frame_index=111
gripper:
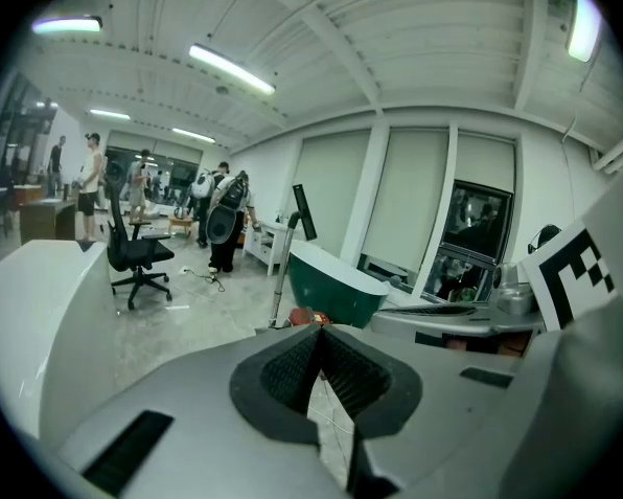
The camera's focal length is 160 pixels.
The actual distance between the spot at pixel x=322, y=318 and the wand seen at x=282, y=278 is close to 0.41 m.
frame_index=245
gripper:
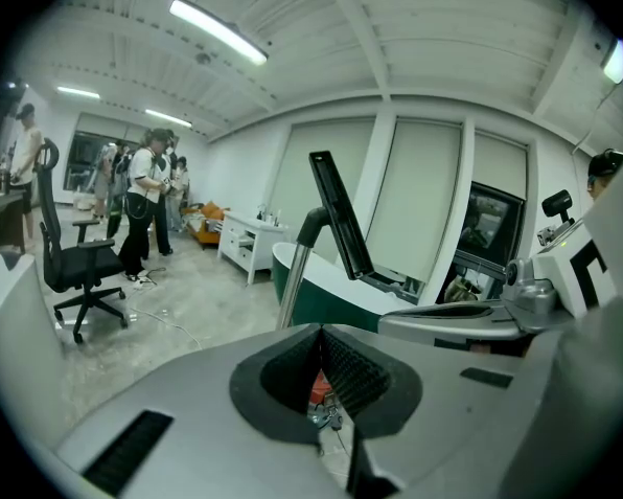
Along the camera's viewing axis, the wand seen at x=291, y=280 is 0.33 m out.
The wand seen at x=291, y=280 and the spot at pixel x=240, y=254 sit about 1.91 m from each other.
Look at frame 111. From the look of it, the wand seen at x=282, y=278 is 0.76 m from the camera.
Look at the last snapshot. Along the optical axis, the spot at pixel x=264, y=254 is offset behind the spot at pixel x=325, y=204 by 1.71 m.
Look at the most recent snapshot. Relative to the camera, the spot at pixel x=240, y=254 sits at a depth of 2.02 m.
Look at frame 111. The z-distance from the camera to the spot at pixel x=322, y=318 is 0.96 m.
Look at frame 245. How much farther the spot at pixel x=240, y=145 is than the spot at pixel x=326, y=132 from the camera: 1.01 m.
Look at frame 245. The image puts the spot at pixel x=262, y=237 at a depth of 1.88 m.
